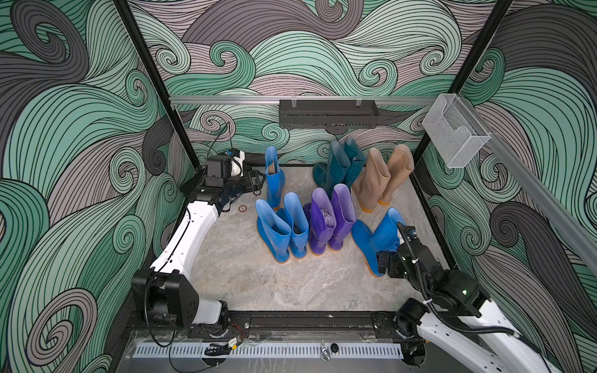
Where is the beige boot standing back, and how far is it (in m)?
(368, 187), 0.957 m
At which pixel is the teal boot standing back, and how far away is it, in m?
(328, 174), 0.987 m
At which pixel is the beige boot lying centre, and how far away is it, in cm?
(402, 161), 91.8 cm
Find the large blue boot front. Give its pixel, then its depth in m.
(299, 235), 0.678 m
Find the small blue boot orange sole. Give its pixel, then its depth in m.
(275, 177), 0.851 m
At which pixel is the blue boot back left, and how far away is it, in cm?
(275, 235), 69.4 cm
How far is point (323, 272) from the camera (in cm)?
87.1
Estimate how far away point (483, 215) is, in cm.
81.4
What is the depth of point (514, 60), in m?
0.70
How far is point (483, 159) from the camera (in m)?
0.81
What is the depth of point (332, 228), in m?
0.69
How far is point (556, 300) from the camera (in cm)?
59.0
